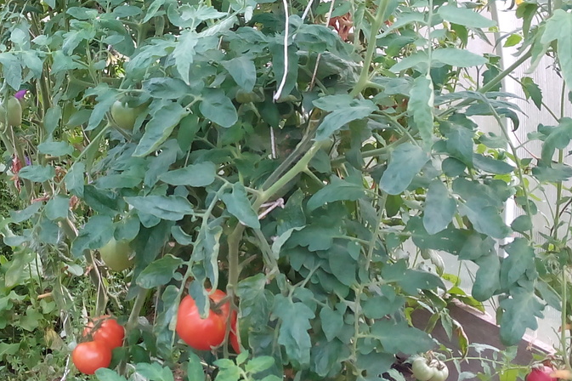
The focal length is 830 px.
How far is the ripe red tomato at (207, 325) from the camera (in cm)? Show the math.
Edges: (209, 290), (209, 350)
True size ~ 7.1 cm
Size in pixels = 350 - 290 = 60 px
Distance from the camera = focal length * true size / size in pixels = 830 * 7.1 / 60 = 98.2 cm
